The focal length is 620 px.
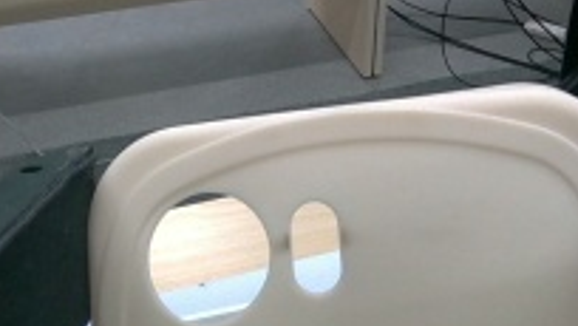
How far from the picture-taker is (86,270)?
91 mm

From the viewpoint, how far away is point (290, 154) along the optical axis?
8.8cm

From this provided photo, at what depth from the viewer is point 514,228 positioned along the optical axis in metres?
0.090

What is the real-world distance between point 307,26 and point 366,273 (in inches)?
84.56

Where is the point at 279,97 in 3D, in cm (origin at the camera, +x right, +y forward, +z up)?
(-2.9, 181.6, 19.4)

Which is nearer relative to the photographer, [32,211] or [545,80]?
[32,211]

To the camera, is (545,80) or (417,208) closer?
(417,208)

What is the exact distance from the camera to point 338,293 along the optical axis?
9.1cm

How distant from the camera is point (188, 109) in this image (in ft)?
5.860

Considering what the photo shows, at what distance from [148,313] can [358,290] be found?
0.101 feet

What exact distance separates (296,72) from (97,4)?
632mm

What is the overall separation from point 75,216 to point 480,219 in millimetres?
58

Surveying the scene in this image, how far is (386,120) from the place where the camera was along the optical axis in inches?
3.46

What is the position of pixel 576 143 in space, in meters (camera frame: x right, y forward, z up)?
(0.042, 0.089, 0.003)

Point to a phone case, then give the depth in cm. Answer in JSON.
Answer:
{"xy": [378, 279], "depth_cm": 9.1}

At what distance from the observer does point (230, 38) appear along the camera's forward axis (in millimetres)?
2137

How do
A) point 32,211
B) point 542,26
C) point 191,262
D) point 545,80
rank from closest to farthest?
point 32,211 < point 191,262 < point 545,80 < point 542,26

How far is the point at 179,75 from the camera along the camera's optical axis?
1.951m
